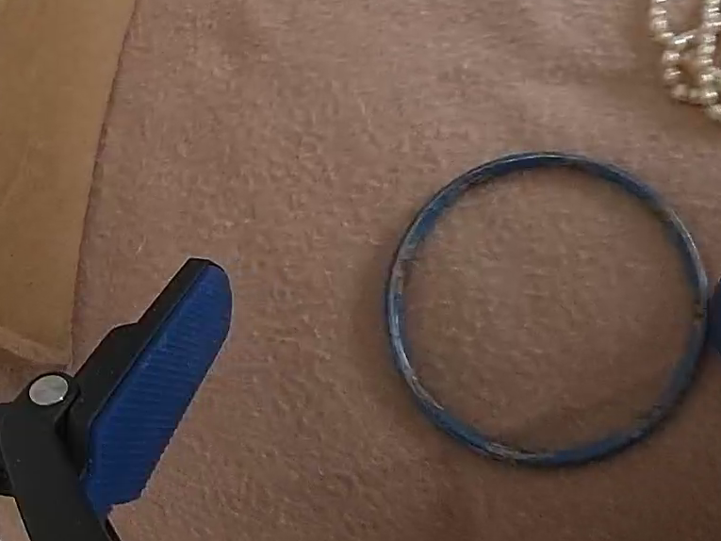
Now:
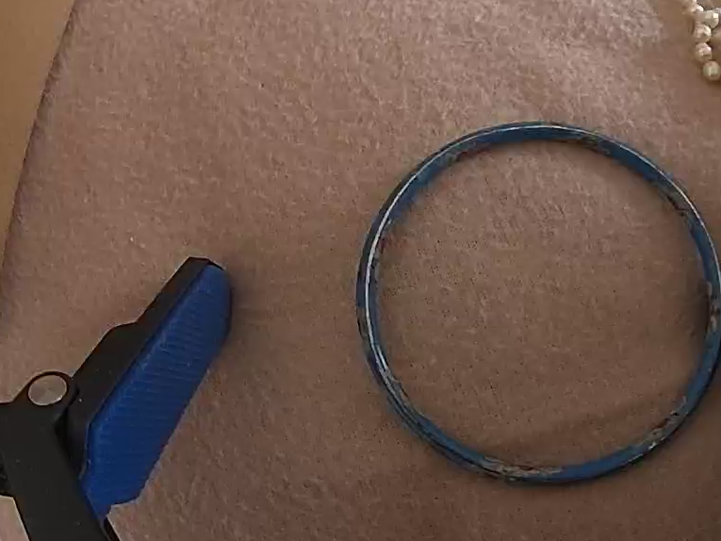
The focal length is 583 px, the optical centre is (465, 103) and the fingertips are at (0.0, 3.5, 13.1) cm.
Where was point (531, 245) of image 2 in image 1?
[515, 260]
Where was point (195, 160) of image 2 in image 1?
[231, 206]
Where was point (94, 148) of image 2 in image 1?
[144, 203]
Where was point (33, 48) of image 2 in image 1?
[83, 121]
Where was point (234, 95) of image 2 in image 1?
[261, 149]
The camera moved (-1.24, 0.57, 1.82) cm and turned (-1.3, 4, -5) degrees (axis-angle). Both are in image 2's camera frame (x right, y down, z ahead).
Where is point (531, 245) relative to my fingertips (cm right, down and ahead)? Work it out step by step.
In image 1: (515, 260)
Lens distortion: small
Without the rotation = (515, 260) rotated by (1.3, -4, 5) degrees = (461, 247)
Disparity in x = 461 - 531 = -70 px
Pixels from centre = 461 - 465 = -4 px
Depth = (focal length * move right - pixels from centre * move ahead) / disparity = (583 * (-1.24) - (-4) * 1.82) / (-70) = (-722.92 - (-7.28)) / (-70) = -715.64 / (-70) = 10.2 cm
Right of the camera = (x - centre x) * depth / focal length = (531 - 465) * 10.2 / 583 = 1.2 cm
Down from the camera = (y - centre y) * depth / focal length = (245 - 103) * 10.2 / 583 = 2.5 cm
From the fingertips = (right, down, depth) - fingertips = (1.2, 2.5, 10.2) - (0.0, 3.5, 13.1) = (1.2, -1.0, -2.9) cm
Between the fingers? maybe
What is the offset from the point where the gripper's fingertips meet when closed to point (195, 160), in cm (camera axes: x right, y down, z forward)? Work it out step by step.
In image 1: (231, 206)
Lens distortion: too large to triangulate
Depth ≈ 11.7 cm
Right of the camera ≈ -5.9 cm
Down from the camera ≈ 1.2 cm
From the fingertips = (right, down, depth) - fingertips = (-5.9, 1.2, 11.7) - (0.0, 3.5, 13.1) = (-5.9, -2.3, -1.4) cm
Between the fingers? no
